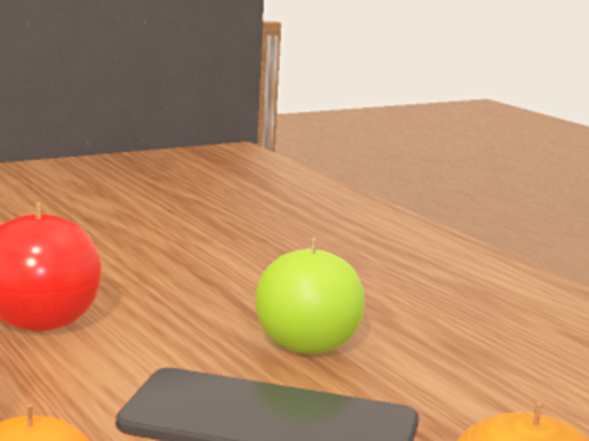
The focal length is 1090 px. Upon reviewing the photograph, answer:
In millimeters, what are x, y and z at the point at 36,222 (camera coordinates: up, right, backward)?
(-1, -166, -694)

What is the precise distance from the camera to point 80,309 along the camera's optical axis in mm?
699

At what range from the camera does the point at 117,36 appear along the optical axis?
115.7 cm

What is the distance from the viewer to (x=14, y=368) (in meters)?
0.66

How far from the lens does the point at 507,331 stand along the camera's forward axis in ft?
2.50

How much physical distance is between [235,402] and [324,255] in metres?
0.13

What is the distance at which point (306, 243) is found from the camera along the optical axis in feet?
3.04

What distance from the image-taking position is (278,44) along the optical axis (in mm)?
2541

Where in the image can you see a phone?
(272, 423)

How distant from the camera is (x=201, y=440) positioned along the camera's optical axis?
1.883 ft

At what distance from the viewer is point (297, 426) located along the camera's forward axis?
59.0 centimetres

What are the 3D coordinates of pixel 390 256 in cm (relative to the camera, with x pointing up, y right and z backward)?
(-3.0, 8.0, -90.4)
